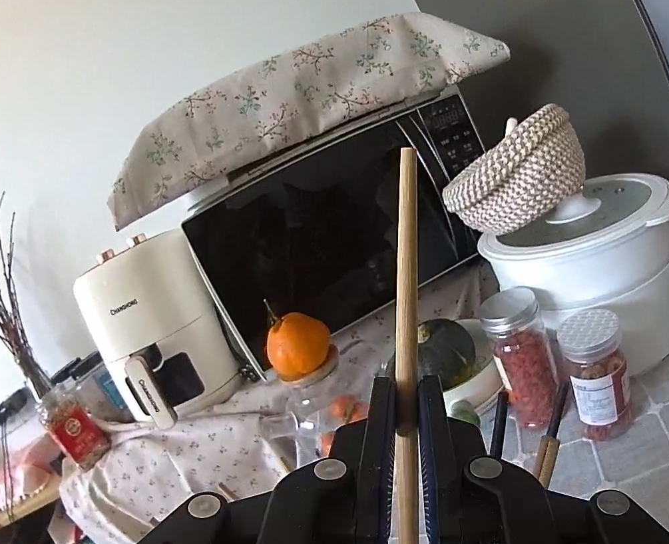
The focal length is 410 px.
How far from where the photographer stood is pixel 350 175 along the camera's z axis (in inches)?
21.77

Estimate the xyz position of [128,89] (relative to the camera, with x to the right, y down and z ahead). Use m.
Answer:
(-0.476, -0.399, 0.772)

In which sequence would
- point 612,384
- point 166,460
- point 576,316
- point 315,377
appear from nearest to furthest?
point 612,384
point 576,316
point 315,377
point 166,460

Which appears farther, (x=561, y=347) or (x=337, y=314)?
(x=337, y=314)

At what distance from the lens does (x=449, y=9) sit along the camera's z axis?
71.2 cm

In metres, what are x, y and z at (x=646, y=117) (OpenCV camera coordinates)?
(0.419, -0.224, 0.416)

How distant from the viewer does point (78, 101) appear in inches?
29.62

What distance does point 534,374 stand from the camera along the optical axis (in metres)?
0.346

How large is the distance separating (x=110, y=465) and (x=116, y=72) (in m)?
0.794

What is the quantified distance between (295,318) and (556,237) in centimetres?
30.1

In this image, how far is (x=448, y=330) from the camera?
458 mm

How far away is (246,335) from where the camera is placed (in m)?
0.558

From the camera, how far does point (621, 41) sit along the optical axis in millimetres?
389

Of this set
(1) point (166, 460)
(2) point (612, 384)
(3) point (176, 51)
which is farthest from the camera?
(3) point (176, 51)

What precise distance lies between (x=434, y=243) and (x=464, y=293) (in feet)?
0.334

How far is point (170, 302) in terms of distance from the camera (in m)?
0.608

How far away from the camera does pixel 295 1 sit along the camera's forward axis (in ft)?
2.596

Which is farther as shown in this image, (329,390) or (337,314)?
(337,314)

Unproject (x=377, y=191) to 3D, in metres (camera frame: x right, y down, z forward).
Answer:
(0.058, -0.112, 0.564)

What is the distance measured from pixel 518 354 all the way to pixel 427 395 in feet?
0.922

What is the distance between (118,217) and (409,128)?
406mm

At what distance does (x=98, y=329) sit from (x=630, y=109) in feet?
2.883

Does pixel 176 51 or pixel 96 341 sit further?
pixel 176 51
